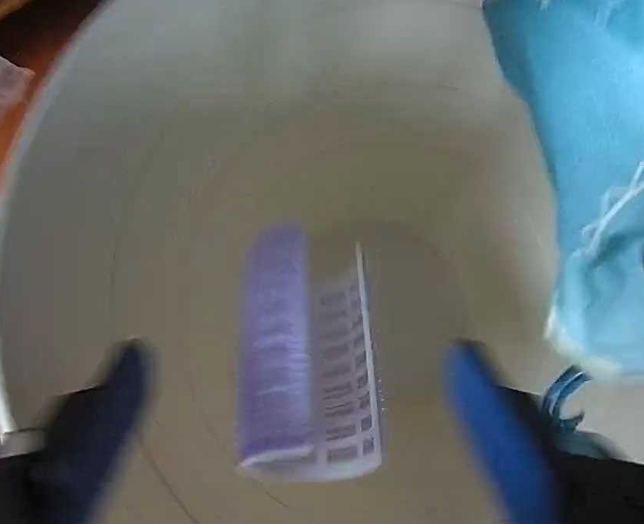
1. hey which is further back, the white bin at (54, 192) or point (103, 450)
The white bin at (54, 192) is further.
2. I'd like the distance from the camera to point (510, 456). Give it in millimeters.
It's roughly 84 mm from the lens.
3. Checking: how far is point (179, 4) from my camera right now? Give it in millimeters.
Approximately 103 mm.
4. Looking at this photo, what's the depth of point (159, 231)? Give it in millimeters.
Roughly 132 mm from the viewpoint.
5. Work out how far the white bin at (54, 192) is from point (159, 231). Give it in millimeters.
Roughly 37 mm.
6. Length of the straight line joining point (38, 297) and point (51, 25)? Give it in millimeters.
About 901 mm.
